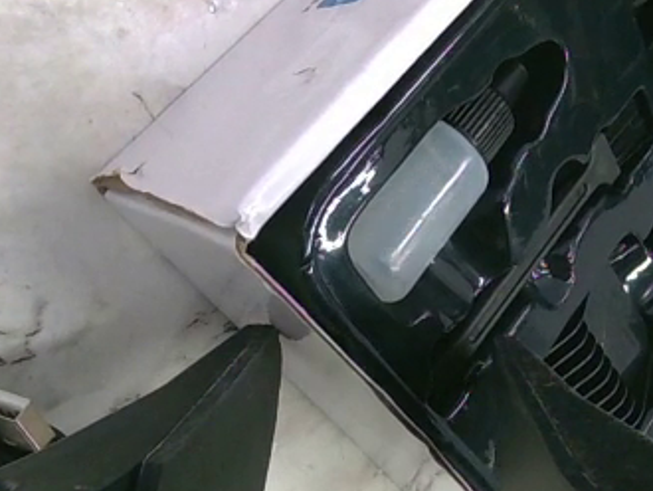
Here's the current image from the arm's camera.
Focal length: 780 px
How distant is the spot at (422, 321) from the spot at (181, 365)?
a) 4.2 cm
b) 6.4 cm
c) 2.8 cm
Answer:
b
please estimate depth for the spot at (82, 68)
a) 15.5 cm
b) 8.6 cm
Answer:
a
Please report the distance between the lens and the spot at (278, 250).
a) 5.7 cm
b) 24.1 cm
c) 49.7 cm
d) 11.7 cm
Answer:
d
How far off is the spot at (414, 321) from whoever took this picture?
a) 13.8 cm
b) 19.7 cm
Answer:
a
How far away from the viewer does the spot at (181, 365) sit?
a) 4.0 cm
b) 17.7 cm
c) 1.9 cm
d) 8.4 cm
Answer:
b
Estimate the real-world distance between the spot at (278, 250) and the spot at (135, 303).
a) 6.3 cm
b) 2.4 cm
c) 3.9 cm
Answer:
a
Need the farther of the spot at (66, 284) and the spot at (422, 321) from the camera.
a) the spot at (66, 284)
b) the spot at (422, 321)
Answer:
a
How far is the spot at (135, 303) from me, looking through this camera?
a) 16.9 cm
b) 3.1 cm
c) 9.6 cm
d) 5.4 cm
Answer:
a
